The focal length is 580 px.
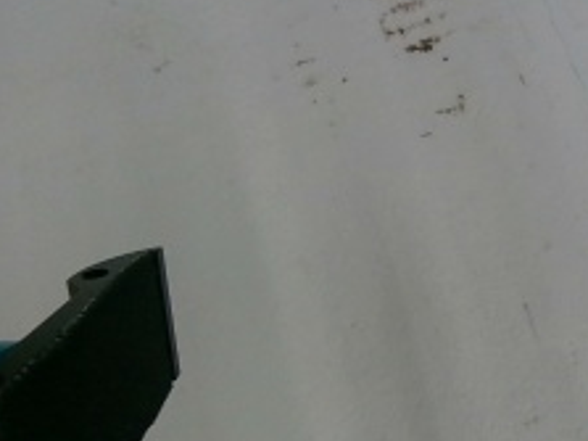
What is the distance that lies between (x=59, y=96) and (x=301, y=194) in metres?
0.119

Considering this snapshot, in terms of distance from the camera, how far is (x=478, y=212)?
23.7 cm

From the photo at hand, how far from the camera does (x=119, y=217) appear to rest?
256 mm

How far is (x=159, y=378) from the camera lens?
9.7 centimetres

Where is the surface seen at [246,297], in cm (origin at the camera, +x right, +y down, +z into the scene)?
(-1.8, 3.2, 24.1)

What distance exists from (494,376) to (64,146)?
20.8cm

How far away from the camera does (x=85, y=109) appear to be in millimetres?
271

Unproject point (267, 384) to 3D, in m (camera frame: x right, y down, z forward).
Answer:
(-0.010, 0.065, 0.231)

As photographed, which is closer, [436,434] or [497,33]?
[436,434]

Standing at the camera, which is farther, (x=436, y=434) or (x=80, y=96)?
(x=80, y=96)

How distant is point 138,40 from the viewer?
27.7cm

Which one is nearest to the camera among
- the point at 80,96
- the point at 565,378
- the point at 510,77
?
the point at 565,378

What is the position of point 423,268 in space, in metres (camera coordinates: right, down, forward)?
(0.054, 0.020, 0.234)

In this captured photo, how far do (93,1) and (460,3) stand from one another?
0.562ft

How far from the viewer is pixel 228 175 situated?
25.5 centimetres

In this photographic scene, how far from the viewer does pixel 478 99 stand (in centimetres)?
24.9

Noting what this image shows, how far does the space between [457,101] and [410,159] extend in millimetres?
35

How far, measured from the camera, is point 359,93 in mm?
257

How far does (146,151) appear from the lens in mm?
262

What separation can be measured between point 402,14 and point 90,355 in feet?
0.757

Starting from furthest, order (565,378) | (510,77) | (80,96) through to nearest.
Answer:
1. (80,96)
2. (510,77)
3. (565,378)

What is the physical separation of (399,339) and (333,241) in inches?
1.92

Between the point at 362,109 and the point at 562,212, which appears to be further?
the point at 362,109
